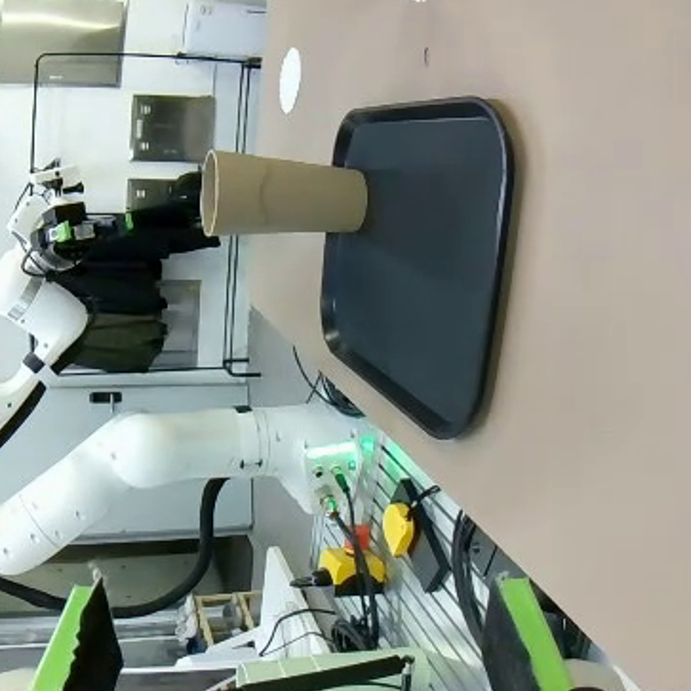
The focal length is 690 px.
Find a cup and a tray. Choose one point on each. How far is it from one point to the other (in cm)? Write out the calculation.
Cup: pixel (250, 193), depth ≈ 62.8 cm
Tray: pixel (412, 286), depth ≈ 59.2 cm
Difference across the image ≈ 17.2 cm
Depth difference = 62.8 - 59.2 = 3.6 cm
Straight-line distance = √(difference across the image² + depth difference²) = √(17.2² + 3.6²) = 17.6 cm
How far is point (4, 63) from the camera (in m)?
3.695
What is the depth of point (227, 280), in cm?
442.0
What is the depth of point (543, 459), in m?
0.424
